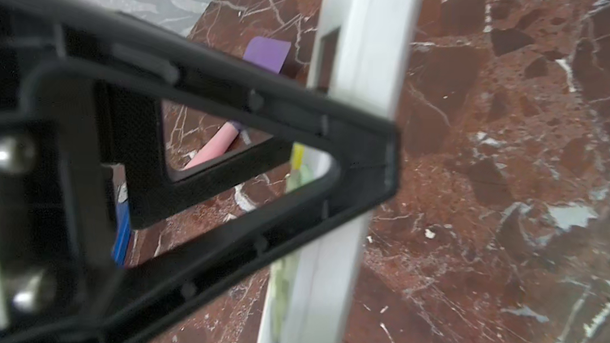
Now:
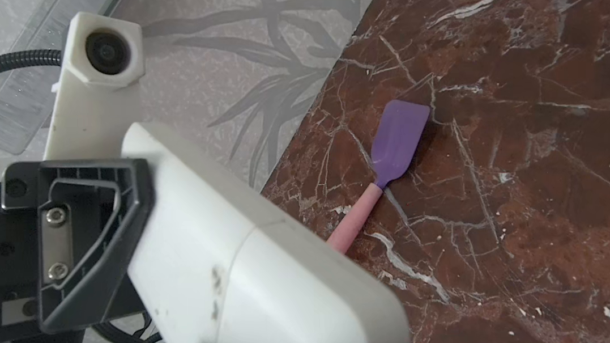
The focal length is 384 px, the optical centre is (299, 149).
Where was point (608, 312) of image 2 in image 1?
[429, 234]
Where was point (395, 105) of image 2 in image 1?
[257, 42]
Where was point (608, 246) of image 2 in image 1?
[436, 172]
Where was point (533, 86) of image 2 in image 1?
hidden
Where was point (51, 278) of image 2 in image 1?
moved
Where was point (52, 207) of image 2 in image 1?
moved
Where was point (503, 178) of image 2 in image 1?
hidden
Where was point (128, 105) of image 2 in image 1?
out of view
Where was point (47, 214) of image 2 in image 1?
moved
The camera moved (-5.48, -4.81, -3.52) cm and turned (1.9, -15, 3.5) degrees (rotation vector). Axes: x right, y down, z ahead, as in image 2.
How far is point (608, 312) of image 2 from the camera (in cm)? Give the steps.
Same point in image 1: (429, 234)
Lens distortion: small, but non-square pixels can throw off triangulation
Estimated depth ≈ 25.3 cm
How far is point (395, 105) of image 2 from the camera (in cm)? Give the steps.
Same point in image 1: (257, 42)
Lens distortion: small, but non-square pixels can throw off triangulation
Estimated depth ≈ 46.4 cm
